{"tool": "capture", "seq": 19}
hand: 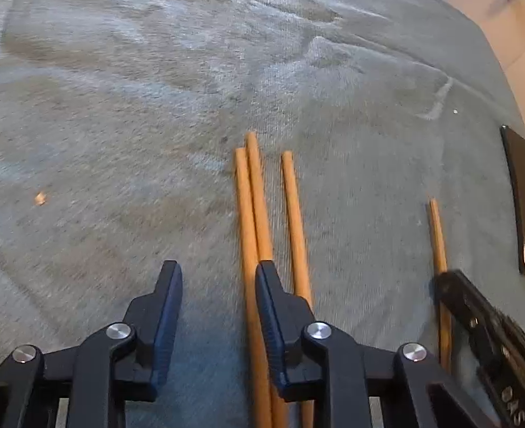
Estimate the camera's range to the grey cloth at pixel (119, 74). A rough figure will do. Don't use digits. Fifteen centimetres.
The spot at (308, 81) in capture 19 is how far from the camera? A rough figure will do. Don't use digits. Nineteen centimetres.
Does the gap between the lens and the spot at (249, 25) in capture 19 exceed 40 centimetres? No.
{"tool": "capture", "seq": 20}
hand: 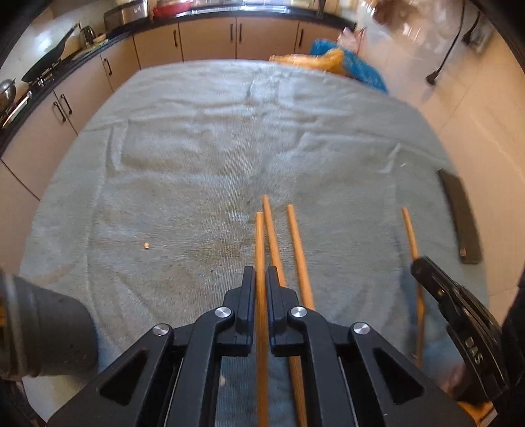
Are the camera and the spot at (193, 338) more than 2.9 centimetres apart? Yes.
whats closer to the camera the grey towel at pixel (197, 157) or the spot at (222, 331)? The spot at (222, 331).
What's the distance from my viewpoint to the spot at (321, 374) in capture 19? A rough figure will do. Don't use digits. Seven centimetres.
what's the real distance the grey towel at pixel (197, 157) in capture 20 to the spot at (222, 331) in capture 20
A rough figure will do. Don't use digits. Seventeen centimetres.
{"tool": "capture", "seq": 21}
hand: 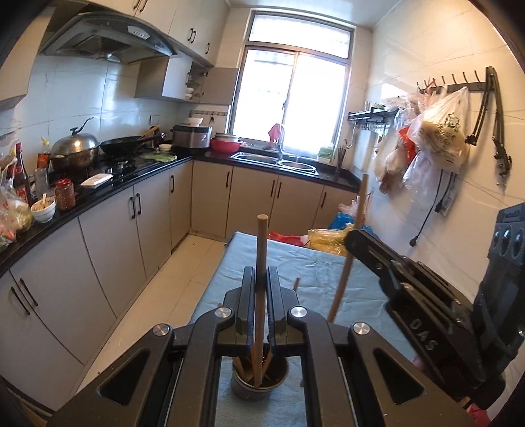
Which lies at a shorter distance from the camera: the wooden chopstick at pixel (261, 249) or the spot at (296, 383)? The wooden chopstick at pixel (261, 249).
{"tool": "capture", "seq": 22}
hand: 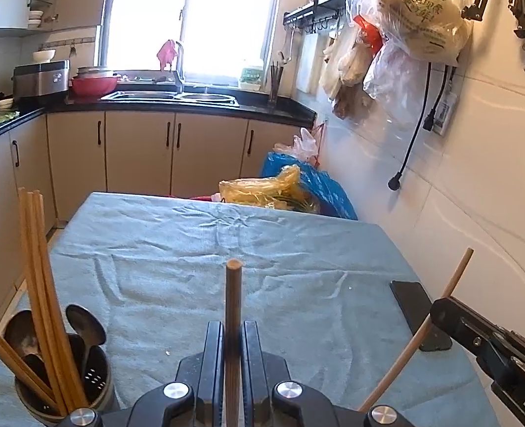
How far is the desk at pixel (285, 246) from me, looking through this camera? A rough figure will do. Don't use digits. Fifty-seven centimetres.
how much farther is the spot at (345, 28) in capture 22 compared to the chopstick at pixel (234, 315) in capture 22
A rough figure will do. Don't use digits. Ninety-five centimetres.
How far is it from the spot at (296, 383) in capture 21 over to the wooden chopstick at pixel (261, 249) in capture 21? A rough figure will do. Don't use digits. Thirty-five centimetres.
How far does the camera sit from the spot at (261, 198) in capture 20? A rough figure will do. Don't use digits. Eighteen centimetres.
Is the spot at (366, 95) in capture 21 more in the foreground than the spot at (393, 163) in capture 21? No.
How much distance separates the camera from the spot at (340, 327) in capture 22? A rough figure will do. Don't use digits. Forty-one centimetres.
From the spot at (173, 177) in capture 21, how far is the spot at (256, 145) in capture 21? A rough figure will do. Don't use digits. One hundred seven centimetres.
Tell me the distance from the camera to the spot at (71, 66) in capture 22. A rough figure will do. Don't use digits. One hundred fifty-nine centimetres.
